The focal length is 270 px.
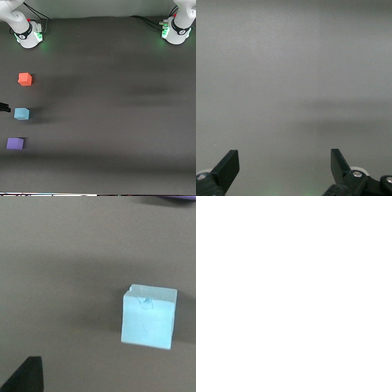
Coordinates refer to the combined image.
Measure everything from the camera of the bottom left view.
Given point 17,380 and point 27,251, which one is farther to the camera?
point 27,251

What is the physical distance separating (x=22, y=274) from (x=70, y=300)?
83 millimetres

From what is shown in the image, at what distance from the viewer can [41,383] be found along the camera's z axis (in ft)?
0.54

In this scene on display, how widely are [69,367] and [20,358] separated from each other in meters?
0.09

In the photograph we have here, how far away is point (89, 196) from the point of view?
1.163 feet

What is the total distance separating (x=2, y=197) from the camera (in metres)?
0.40

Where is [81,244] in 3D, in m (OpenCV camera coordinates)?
(-0.023, -0.070, 0.377)

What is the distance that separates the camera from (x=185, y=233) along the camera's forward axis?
0.33 m

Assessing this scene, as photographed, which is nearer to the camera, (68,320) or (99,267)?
(99,267)

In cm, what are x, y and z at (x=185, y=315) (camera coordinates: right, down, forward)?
(11.9, 3.0, 35.9)

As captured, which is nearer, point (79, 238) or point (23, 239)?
point (79, 238)

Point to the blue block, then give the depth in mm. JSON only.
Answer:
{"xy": [148, 318], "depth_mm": 316}

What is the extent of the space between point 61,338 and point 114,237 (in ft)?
0.58

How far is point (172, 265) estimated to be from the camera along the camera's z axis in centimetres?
34.6

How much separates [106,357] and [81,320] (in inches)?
2.64

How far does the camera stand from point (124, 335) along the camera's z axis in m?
0.33

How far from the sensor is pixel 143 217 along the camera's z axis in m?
0.34

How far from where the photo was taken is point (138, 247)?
0.35 m
